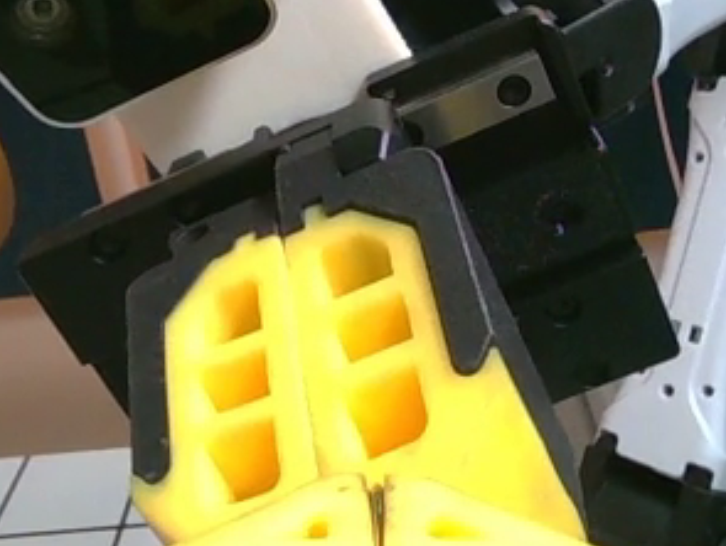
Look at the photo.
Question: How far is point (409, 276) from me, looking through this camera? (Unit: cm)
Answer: 12.9

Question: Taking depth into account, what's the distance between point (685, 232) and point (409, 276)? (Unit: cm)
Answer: 38.3

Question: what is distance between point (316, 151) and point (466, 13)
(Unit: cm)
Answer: 12.1

